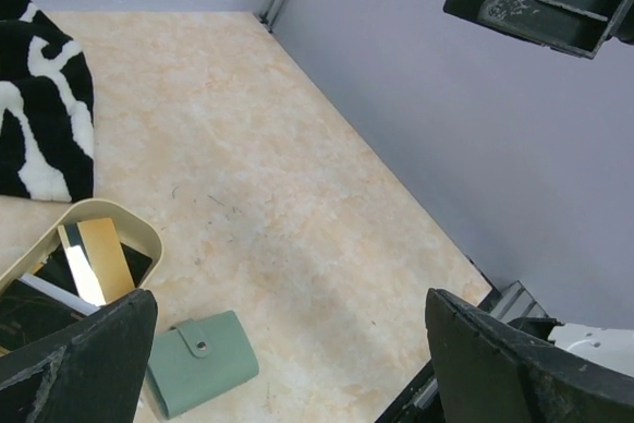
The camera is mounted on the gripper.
Seen from the wrist camera, the card holder at (202, 357) is offset from the fingertips by 8.5 centimeters to the left.
In the gripper's forward direction, the gap from the tips to the card holder at (202, 357) measures 12.7 centimeters.
